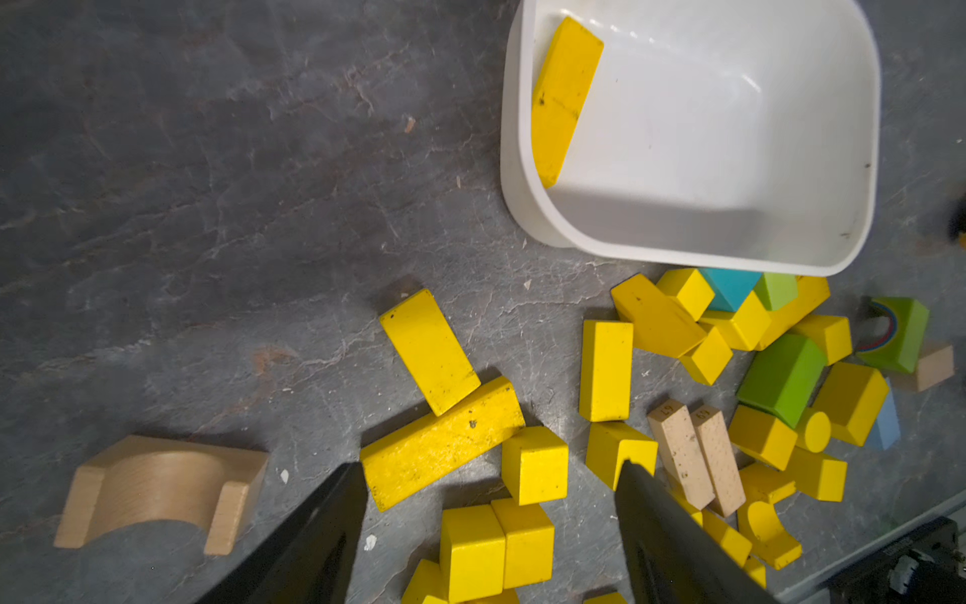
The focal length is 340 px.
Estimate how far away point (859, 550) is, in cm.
32.9
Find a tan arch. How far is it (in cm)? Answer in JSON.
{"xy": [162, 489], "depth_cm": 14.9}
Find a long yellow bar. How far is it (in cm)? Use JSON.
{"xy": [444, 441], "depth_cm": 18.9}
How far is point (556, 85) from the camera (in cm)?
19.5
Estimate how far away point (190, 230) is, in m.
0.16
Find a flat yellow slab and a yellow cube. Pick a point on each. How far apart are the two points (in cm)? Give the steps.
Flat yellow slab: at (428, 351), depth ≈ 18.5 cm
Yellow cube: at (534, 464), depth ≈ 19.0 cm
Gap in the image plane ≈ 8.4 cm
Depth gap = 19.0 - 18.5 = 0.5 cm
Distance = sqrt(gap in the image plane^2 + depth gap^2) = sqrt(8.4^2 + 0.5^2) = 8.4 cm
